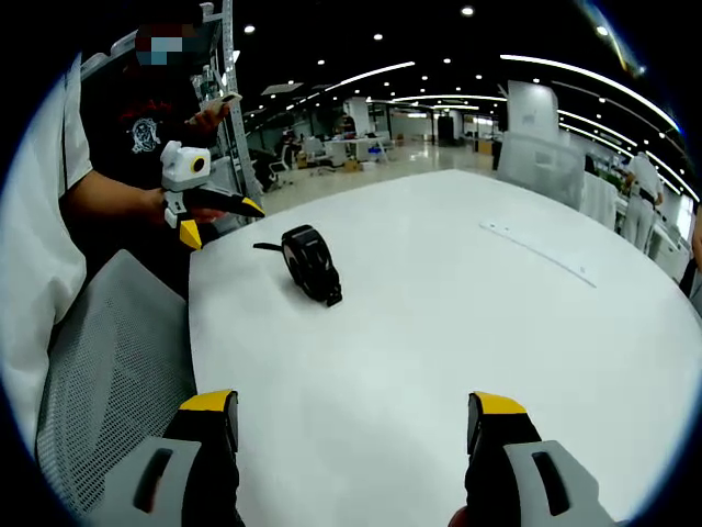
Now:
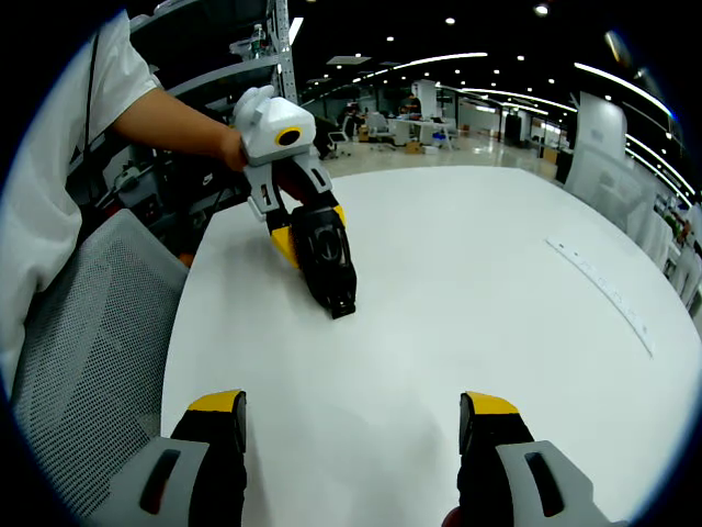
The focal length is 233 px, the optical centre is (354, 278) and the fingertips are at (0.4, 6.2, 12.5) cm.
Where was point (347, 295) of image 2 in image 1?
[334, 288]
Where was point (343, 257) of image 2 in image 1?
[328, 262]
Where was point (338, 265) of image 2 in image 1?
[324, 268]
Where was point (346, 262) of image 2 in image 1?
[329, 266]
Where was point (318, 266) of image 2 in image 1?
[311, 268]
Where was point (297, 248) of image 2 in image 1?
[291, 262]
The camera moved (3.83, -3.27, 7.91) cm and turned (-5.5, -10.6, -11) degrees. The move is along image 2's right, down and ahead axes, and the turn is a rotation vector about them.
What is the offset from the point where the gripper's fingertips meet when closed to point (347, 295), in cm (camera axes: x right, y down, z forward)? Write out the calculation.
Match in image 1: (334, 288)
Lens distortion: small
Corrected for the turn = (334, 288) rotated by (5.5, 10.6, 11) degrees = (378, 266)
Parallax in x = 378 − 347 = 31 px
Pixels from centre = 378 − 354 = 24 px
Depth = (focal length × move right − pixels from centre × move ahead) ÷ parallax = (233 × 3.83 − 24 × 7.91) ÷ 31 = (892.39 − 189.84) ÷ 31 = 702.55 ÷ 31 = 22.7 cm
Right of the camera = (x − centre x) × depth ÷ focal length = (347 − 354) × 22.7 ÷ 233 = -0.7 cm
Down from the camera = (y − centre y) × depth ÷ focal length = (295 − 278) × 22.7 ÷ 233 = 1.7 cm
Offset = (right, down, depth) − fingertips = (-0.7, 1.7, 22.7) − (0.4, 6.2, 12.5) = (-1.1, -4.5, 10.2) cm
Between the fingers? no
